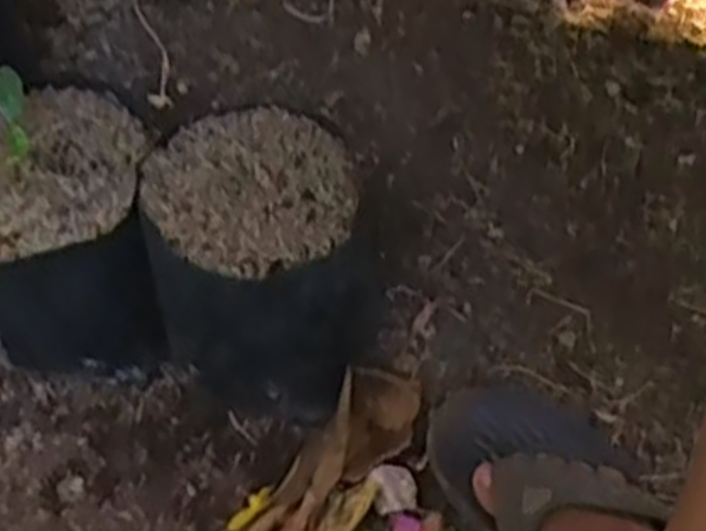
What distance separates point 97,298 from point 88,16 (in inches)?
17.50

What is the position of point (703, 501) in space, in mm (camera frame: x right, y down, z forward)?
(153, 103, 453)

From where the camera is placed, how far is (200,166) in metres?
0.69

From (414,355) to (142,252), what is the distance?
0.707ft

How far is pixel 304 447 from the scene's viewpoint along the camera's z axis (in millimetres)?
748

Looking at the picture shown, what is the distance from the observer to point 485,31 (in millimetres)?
993

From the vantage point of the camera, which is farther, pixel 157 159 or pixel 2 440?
pixel 2 440

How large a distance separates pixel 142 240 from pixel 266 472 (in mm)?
192

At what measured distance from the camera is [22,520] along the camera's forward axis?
0.74 metres

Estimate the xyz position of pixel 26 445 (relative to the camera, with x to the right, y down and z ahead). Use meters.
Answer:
(-0.233, 0.129, 0.767)

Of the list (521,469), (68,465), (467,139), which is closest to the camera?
(521,469)

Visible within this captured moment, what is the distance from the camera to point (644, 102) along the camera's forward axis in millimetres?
929

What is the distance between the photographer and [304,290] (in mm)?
635

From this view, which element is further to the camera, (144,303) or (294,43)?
(294,43)

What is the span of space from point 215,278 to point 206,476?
18.5 cm

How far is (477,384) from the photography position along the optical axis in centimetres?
76.7

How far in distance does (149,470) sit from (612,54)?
21.44 inches

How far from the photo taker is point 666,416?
29.12 inches

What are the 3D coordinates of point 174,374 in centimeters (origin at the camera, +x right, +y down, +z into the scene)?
(-12.9, 7.9, 77.5)

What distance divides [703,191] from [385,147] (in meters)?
0.27

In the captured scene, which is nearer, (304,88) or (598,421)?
(598,421)

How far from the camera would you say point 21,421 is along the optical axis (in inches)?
30.59

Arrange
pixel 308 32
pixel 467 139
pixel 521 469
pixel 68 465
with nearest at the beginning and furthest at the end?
pixel 521 469
pixel 68 465
pixel 467 139
pixel 308 32
